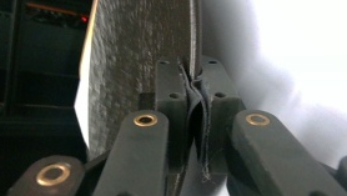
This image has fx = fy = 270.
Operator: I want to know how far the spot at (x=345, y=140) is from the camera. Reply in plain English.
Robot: The distance from the camera to the spot at (x=345, y=140) comes out to 8.8 centimetres.
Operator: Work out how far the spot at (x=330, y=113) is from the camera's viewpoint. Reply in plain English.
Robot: In this image, the depth of the spot at (x=330, y=113) is roughly 9.3 centimetres.
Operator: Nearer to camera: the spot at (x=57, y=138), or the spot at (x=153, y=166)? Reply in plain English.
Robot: Between the spot at (x=153, y=166) and the spot at (x=57, y=138), the nearer to the camera turns out to be the spot at (x=153, y=166).
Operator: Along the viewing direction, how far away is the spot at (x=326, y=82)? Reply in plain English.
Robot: The camera is separated from the spot at (x=326, y=82) by 9.4 centimetres.
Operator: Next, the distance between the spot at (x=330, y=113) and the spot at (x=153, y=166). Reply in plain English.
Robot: Measured point to point, the spot at (x=330, y=113) and the spot at (x=153, y=166) are 6.6 centimetres apart.
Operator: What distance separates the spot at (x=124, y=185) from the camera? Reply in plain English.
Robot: From where the picture was taken, the spot at (x=124, y=185) is about 5.7 centimetres away.
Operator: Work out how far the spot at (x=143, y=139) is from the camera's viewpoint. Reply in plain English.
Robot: The estimated depth of the spot at (x=143, y=139) from the camera is 7.2 centimetres.
